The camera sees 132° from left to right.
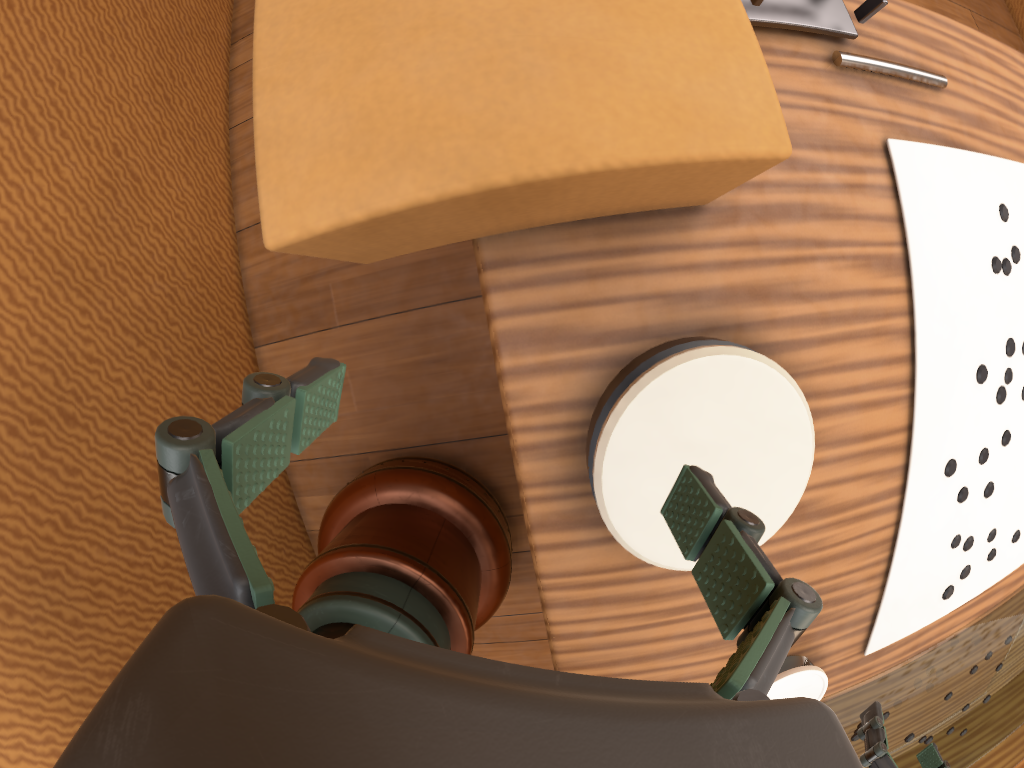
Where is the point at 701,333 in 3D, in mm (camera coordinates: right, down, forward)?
(148, -40, 325)

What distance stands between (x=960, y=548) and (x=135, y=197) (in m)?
1.626

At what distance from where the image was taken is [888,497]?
335 millimetres

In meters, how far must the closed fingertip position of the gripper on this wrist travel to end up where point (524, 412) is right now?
0.181

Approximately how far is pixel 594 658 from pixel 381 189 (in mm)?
453

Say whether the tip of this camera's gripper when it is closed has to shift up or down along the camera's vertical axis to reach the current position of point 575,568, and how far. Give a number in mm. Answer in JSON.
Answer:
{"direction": "down", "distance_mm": 143}

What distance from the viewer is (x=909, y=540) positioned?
33.2 centimetres

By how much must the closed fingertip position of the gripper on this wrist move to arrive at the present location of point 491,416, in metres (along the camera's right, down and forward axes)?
(-0.053, 0.061, 0.976)

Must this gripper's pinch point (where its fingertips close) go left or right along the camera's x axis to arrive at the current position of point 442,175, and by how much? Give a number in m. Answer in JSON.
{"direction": "left", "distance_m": 0.032}

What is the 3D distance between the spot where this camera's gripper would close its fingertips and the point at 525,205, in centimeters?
14.1

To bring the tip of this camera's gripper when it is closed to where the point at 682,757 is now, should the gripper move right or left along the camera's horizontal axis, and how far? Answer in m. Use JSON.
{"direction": "right", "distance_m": 0.018}

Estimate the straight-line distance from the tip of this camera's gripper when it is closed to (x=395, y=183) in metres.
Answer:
0.131

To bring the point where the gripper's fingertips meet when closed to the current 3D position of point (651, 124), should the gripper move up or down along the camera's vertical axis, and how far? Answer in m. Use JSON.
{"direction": "up", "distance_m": 0.143}

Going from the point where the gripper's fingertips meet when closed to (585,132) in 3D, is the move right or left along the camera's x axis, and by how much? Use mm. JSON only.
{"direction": "right", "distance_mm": 33}

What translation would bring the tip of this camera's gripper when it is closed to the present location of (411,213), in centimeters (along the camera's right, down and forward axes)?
(-5.0, -10.8, 3.6)

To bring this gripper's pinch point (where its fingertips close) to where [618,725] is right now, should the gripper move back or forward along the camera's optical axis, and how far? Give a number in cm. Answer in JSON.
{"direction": "back", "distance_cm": 13.2}

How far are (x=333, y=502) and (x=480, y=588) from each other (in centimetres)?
42.1

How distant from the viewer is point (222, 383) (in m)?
1.009

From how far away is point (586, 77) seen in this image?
0.172 m

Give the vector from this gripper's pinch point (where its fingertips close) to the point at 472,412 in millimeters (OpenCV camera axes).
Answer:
(-103, 51, 978)
